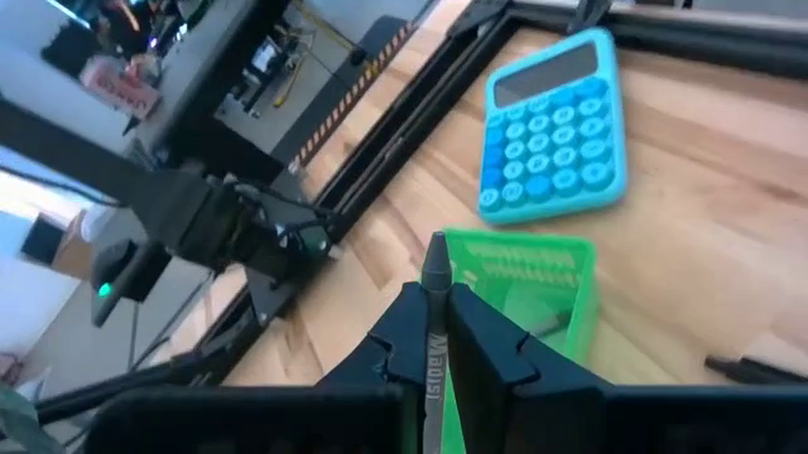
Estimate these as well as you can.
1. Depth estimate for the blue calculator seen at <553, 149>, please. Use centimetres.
30.8 cm.
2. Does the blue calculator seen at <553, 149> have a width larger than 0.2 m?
No.
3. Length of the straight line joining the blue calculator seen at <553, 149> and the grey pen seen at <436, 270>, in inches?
9.6 in.
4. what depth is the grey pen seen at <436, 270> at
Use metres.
0.101 m.
